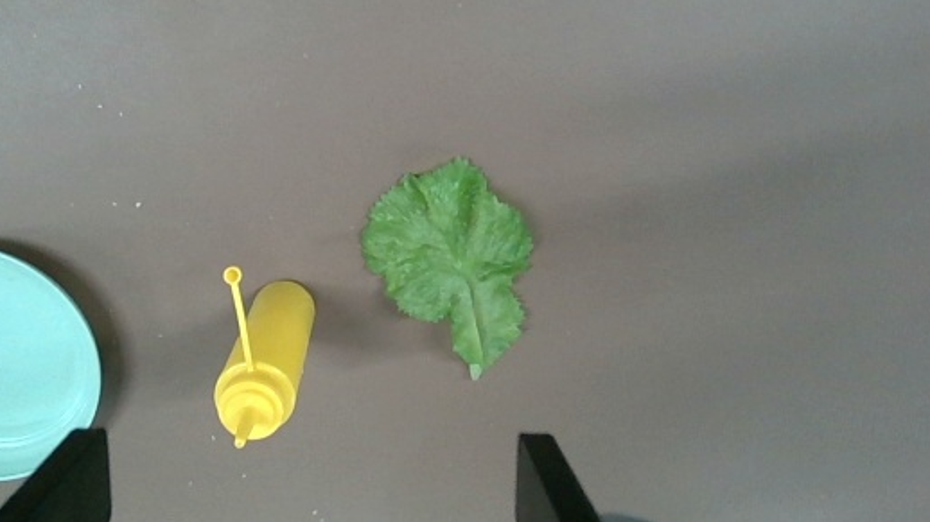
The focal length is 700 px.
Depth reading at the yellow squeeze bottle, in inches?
15
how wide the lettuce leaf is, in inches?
6
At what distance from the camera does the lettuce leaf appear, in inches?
20
